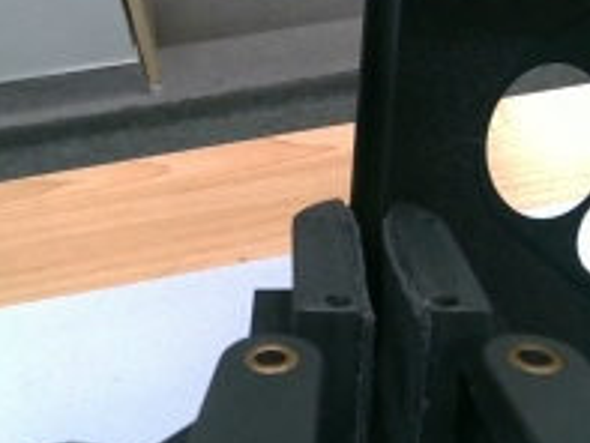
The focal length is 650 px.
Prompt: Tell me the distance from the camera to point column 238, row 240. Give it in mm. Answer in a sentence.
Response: The scene depth at point column 238, row 240 is 291 mm.

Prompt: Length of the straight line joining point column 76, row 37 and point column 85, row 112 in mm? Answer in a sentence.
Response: Measured in 3D, the distance from point column 76, row 37 to point column 85, row 112 is 156 mm.

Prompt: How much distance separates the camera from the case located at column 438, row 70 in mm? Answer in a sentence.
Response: The distance between the lens and the case located at column 438, row 70 is 126 mm.

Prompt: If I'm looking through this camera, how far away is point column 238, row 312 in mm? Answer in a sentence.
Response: Point column 238, row 312 is at a depth of 248 mm.

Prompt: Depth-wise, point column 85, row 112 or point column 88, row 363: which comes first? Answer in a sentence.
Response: For point column 85, row 112 versus point column 88, row 363, closer to the camera is point column 88, row 363.

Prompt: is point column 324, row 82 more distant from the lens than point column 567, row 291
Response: yes

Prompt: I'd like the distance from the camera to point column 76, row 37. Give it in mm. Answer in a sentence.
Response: Seen from the camera, point column 76, row 37 lies at a depth of 1283 mm.

